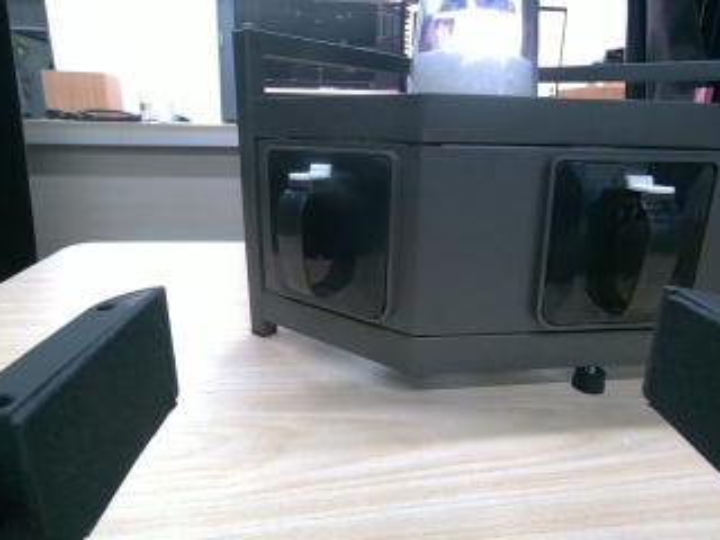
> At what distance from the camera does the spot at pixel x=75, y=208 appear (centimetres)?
The camera is separated from the spot at pixel x=75, y=208 by 153.0 cm.
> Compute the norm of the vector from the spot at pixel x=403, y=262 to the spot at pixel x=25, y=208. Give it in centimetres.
A straight line from the spot at pixel x=403, y=262 to the spot at pixel x=25, y=208 would be 134.1 cm long.
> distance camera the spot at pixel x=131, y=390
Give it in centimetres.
The camera sees the spot at pixel x=131, y=390 at a depth of 8.0 cm.
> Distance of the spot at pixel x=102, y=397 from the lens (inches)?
The spot at pixel x=102, y=397 sits 2.8 in from the camera.
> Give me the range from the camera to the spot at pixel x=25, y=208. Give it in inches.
The spot at pixel x=25, y=208 appears at a camera distance of 48.6 in.
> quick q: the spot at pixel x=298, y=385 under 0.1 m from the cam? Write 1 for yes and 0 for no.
0
